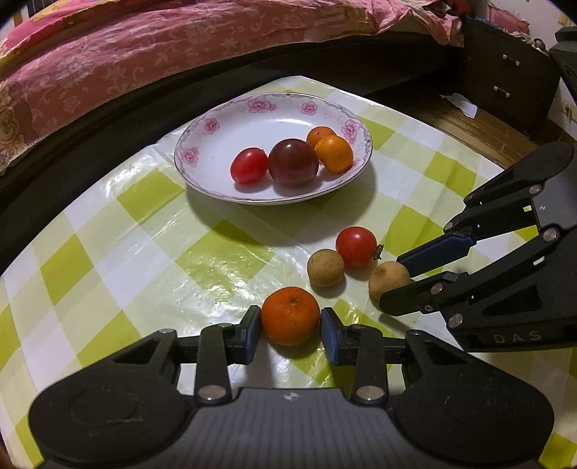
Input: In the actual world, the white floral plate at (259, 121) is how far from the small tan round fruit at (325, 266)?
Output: 20.1 cm
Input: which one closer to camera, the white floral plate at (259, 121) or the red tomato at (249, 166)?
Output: the red tomato
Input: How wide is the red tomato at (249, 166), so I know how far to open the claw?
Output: 3.5 cm
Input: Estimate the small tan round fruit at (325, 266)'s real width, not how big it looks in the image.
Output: 2.5 cm
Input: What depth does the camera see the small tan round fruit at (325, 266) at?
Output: 17.2 cm
